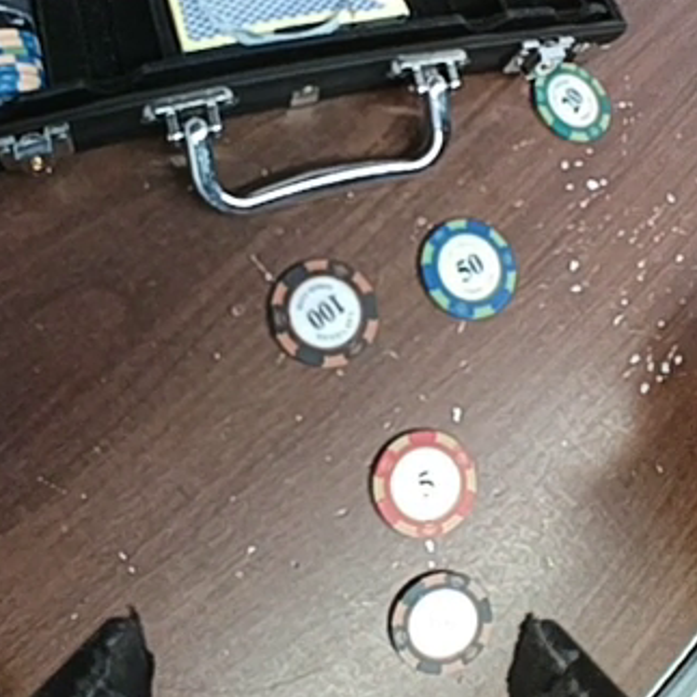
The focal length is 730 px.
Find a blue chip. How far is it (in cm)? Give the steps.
Position in the image: (469, 272)
Opposite edges: (468, 219), (468, 320)
Span in the image = 320 − 219 = 101 px
Actual span ≈ 4.1 cm
Depth = focal length × actual span / span in the image = 730 × 4.1 / 101 = 29.6 cm
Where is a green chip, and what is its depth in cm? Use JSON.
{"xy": [570, 98], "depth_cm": 31.2}
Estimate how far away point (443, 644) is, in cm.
24.4
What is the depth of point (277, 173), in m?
0.277
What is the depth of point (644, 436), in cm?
28.3
